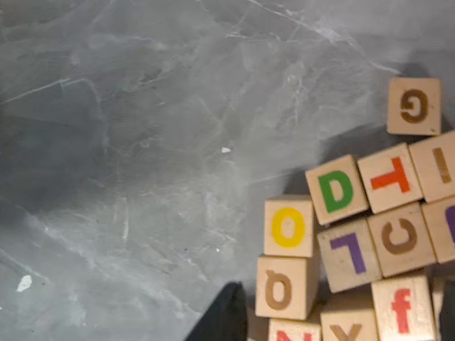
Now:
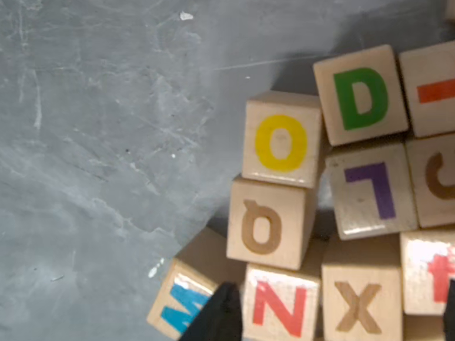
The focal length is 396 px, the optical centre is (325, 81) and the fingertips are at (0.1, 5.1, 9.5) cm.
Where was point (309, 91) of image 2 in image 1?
[305, 191]
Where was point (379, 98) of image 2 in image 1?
[347, 189]
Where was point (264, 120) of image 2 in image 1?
[276, 212]
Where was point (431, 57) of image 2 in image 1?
[376, 159]
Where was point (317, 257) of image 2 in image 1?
[317, 310]
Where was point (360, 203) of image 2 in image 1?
[342, 264]
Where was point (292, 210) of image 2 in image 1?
[298, 274]
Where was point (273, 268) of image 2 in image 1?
[287, 320]
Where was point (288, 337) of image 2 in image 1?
out of view
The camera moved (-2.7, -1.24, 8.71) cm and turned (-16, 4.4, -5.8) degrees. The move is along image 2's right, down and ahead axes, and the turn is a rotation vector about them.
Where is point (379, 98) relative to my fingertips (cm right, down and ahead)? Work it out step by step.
In image 1: (347, 189)
Lens distortion: small
Without the rotation = (347, 189) rotated by (16, -4.4, 5.8) degrees = (311, 76)
Parallax in x = 311 − 379 = -68 px
Pixels from centre = 311 − 325 = -14 px
Depth = (focal length × move right − pixels from centre × move ahead) ÷ parallax = (396 × (-2.7) − (-14) × 8.71) ÷ (-68) = (-1069.2 − (-121.94)) ÷ (-68) = -947.26 ÷ (-68) = 13.9 cm
Right of the camera = (x − centre x) × depth ÷ focal length = (379 − 325) × 13.9 ÷ 396 = 1.9 cm
Down from the camera = (y − centre y) × depth ÷ focal length = (98 − 81) × 13.9 ÷ 396 = 0.6 cm
From the fingertips = (right, down, depth) − fingertips = (1.9, 0.6, 13.9) − (0.1, 5.1, 9.5) = (1.8, -4.5, 4.4) cm
Is that point where the fingertips would close? no
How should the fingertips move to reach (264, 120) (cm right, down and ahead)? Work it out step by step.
In image 1: (276, 212)
Lens distortion: small, but non-square pixels can throw off triangulation
Estimated depth ≈ 14.8 cm
Right of the camera = (x − centre x) × depth ÷ focal length = (264 − 325) × 14.8 ÷ 396 = -2.3 cm
Down from the camera = (y − centre y) × depth ÷ focal length = (120 − 81) × 14.8 ÷ 396 = 1.5 cm
From the fingertips = (right, down, depth) − fingertips = (-2.3, 1.5, 14.8) − (0.1, 5.1, 9.5) = (-2.4, -3.6, 5.3) cm
Is that point where the fingertips would close? no
